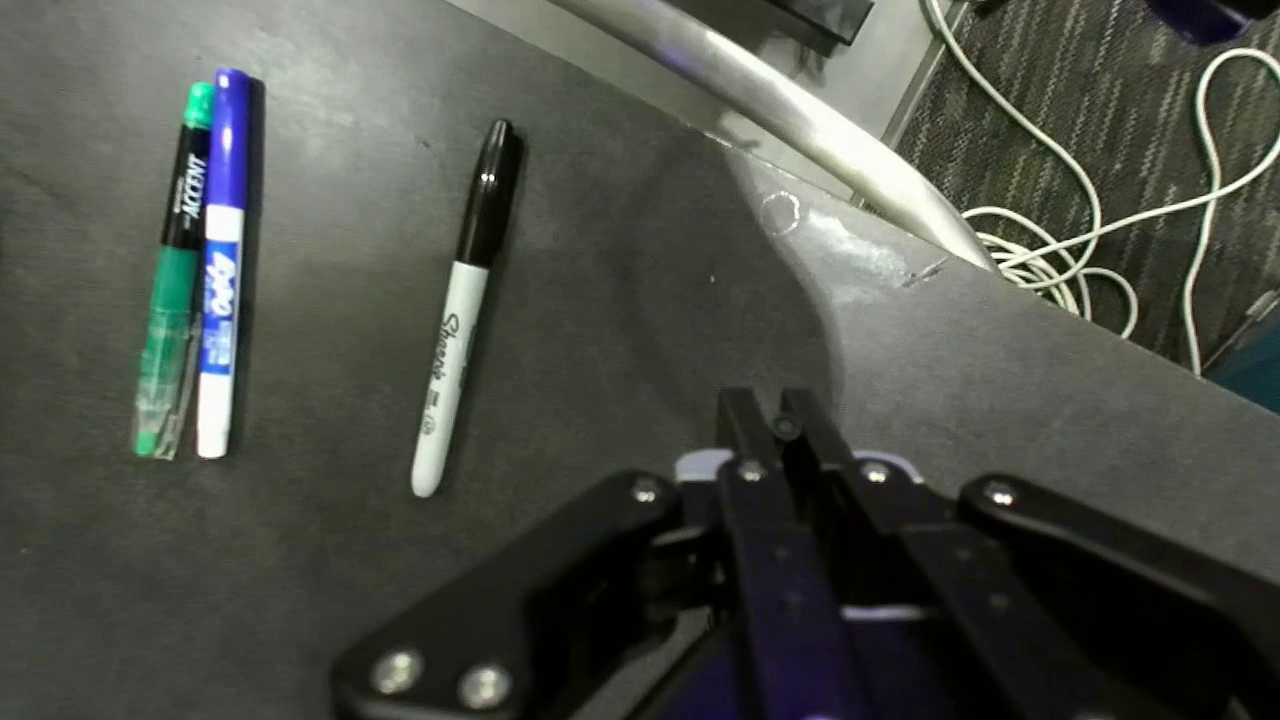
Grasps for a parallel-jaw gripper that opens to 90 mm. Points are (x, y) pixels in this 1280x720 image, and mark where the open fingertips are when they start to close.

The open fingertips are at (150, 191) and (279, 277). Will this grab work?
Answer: Yes

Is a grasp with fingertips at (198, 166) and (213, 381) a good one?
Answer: No

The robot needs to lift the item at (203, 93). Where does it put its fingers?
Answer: [[137, 258], [276, 286]]

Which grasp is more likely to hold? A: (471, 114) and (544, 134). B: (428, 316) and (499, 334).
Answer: B

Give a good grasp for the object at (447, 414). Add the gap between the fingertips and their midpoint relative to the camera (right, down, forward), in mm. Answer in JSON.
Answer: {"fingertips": [[418, 301], [512, 326]], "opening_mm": 34, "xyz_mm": [-63, -17, 262]}

